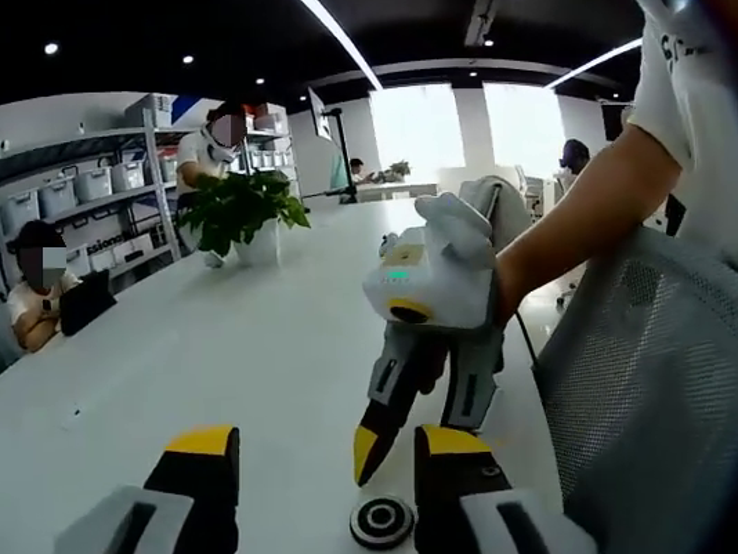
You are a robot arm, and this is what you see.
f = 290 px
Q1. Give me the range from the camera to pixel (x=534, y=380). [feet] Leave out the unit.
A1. 0.9

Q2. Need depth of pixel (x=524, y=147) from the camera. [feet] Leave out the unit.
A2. 16.0

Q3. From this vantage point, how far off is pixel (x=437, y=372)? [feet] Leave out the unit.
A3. 0.7

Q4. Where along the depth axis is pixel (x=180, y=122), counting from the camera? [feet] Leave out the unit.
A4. 9.0

